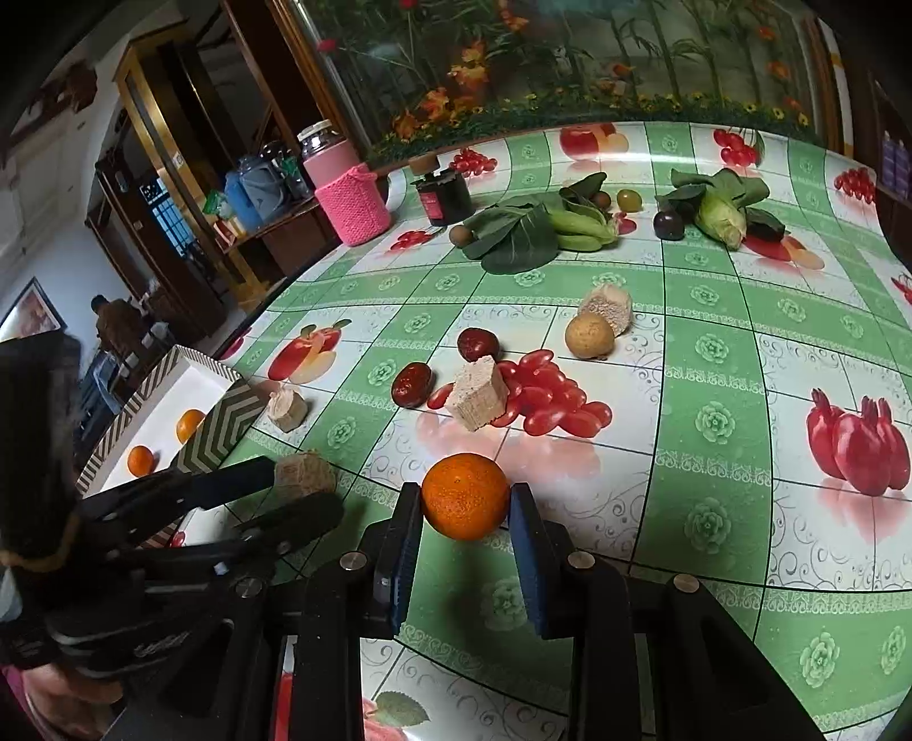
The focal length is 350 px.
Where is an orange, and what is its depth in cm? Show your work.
Position in the image: (463, 489)
Endpoints: (465, 452), (465, 540)
Apparent span = 540 - 452 = 88 px
Physical span ~ 2.9 cm
Distance from the camera = focal length * physical span / apparent span = 350 * 2.9 / 88 = 11.5 cm
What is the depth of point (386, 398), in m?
0.21
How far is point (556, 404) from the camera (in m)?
0.16
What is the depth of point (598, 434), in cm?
14.7
